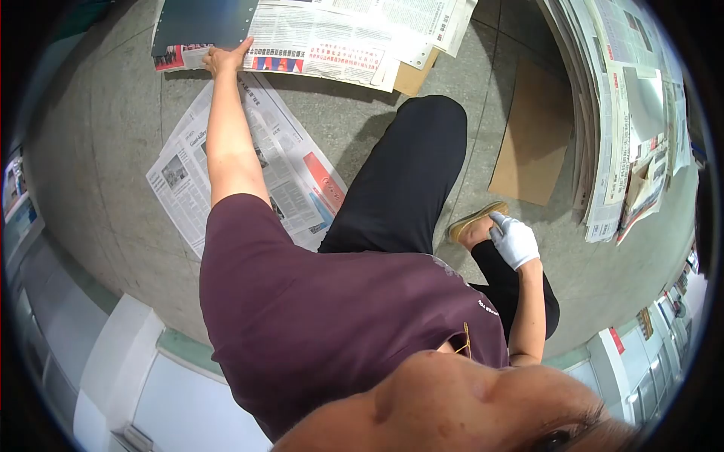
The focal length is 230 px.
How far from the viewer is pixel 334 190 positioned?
72.0 cm

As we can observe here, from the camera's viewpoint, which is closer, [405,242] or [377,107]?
[405,242]

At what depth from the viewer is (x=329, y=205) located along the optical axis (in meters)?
0.75

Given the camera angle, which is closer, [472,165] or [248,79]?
[248,79]

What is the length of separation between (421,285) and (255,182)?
8.95 inches

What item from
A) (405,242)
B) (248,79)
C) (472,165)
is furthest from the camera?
(472,165)

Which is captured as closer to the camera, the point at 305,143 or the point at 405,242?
the point at 405,242

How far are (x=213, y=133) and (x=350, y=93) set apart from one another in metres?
0.41

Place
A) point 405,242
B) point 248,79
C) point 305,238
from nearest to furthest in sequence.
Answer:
point 405,242 → point 248,79 → point 305,238

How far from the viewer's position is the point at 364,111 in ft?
1.94

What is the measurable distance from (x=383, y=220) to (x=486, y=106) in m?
0.51

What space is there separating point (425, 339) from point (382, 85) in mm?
486

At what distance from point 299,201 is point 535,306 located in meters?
0.71

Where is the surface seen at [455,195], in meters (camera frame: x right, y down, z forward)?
(0.318, -0.087, 0.716)

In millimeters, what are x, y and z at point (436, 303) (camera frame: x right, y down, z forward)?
(82, 85, 222)

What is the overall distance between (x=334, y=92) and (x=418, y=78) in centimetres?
24.0

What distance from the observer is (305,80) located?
544mm

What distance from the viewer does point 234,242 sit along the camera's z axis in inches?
7.23

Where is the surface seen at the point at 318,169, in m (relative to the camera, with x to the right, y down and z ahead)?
(-0.122, -0.158, 0.689)

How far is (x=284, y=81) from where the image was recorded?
0.54m

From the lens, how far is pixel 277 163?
67.7 centimetres

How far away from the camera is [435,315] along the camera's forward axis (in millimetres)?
212

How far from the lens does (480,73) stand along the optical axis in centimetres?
50.4
